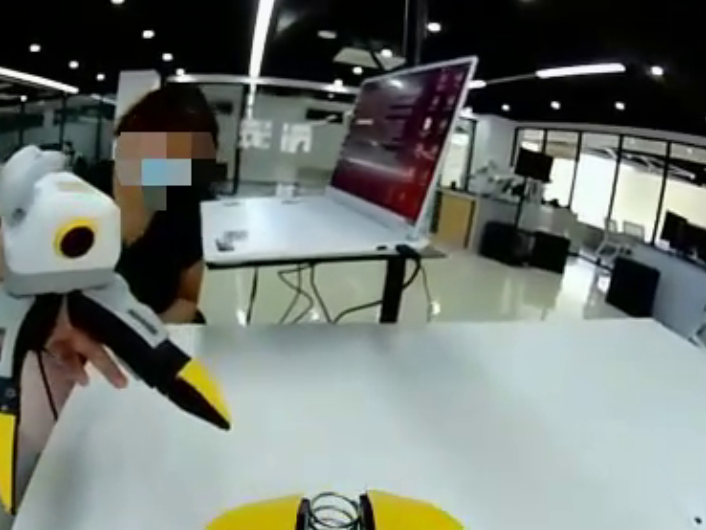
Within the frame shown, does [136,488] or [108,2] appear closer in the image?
[136,488]

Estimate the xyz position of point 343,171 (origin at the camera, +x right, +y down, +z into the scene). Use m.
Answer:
(-0.015, -0.169, 0.717)

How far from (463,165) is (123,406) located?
19.242 ft

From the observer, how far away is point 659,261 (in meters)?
3.539

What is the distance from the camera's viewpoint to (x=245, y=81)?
527.5 cm

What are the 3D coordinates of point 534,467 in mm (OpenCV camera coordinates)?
(178, 185, 324)

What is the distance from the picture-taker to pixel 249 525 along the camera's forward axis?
0.257 feet

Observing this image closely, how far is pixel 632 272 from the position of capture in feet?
12.168

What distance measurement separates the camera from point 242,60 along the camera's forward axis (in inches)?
201.90

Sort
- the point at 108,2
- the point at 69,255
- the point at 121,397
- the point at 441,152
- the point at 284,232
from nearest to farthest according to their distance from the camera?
the point at 69,255 → the point at 121,397 → the point at 441,152 → the point at 284,232 → the point at 108,2

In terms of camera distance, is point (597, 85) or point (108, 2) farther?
point (597, 85)

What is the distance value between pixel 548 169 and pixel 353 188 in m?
4.677

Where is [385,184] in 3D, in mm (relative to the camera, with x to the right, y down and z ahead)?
(47, -114, 566)

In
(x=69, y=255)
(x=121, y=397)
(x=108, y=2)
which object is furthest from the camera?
(x=108, y=2)

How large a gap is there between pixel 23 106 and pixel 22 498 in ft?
20.848

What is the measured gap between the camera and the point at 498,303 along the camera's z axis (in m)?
3.368

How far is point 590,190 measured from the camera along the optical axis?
5.242 m

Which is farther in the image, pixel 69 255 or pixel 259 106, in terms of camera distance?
pixel 259 106

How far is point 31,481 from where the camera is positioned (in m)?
0.212

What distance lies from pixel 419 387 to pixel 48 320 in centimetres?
38.5

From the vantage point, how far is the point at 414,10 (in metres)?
0.576

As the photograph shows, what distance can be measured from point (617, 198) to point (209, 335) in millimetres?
6067

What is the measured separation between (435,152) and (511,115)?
6.195m
